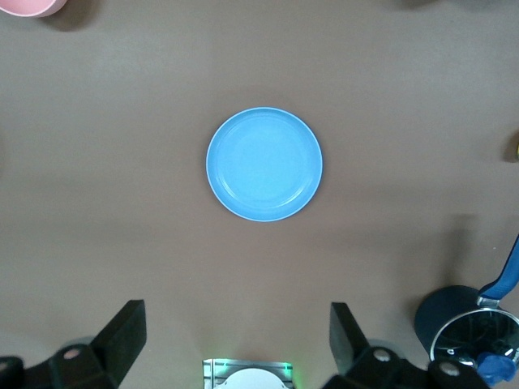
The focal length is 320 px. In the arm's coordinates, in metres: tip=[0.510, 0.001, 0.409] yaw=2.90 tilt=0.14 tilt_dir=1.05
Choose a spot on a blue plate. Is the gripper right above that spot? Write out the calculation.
Blue plate: pixel (263, 166)
Spot straight below the gripper: (262, 172)
Offset right in the picture ≈ 0.004 m
Offset up in the picture ≈ 0.010 m
Picture right, in the arm's axes = (cos(yaw), sin(yaw)) = (cos(2.90), sin(2.90)) = (-0.971, 0.239)
Picture up, in the arm's axes = (-sin(yaw), cos(yaw)) = (-0.239, -0.971)
Move = offset right · picture right + offset up · picture up = 0.004 · (-0.971, 0.239) + 0.010 · (-0.239, -0.971) = (-0.006, -0.009) m
New position = tip + move = (0.510, 0.001) + (-0.006, -0.009) = (0.504, -0.008) m
Distance to move = √((-0.006)² + (-0.009)²) = 0.011 m
Lined up (within 0.02 m)? 0.011 < 0.02, so yes
